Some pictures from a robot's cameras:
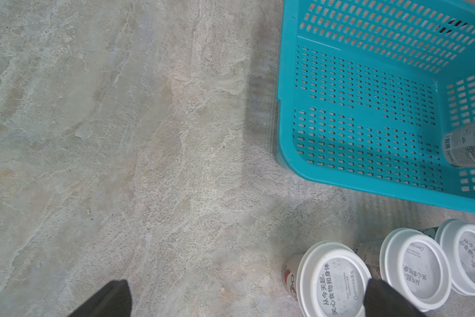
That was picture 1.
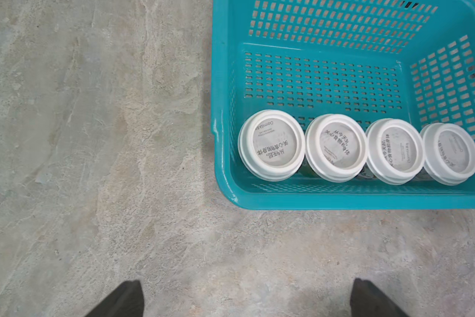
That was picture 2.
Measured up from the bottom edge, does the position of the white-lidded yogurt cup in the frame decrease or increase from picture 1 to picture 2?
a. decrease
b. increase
b
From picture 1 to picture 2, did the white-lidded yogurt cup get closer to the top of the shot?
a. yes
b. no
a
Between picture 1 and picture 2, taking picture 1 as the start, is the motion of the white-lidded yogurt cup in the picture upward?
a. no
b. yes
b
